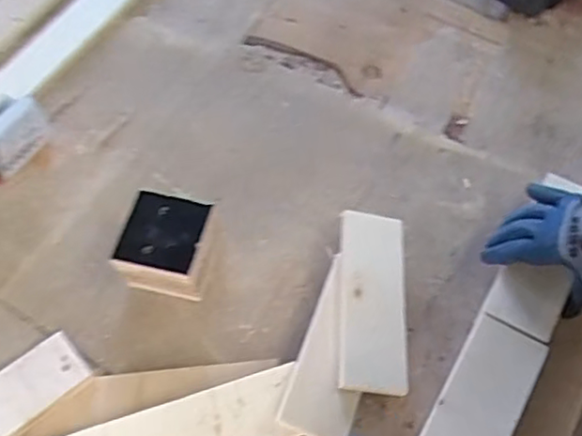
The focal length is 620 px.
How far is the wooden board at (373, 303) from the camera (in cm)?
67.1
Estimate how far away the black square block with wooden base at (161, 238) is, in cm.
69.9
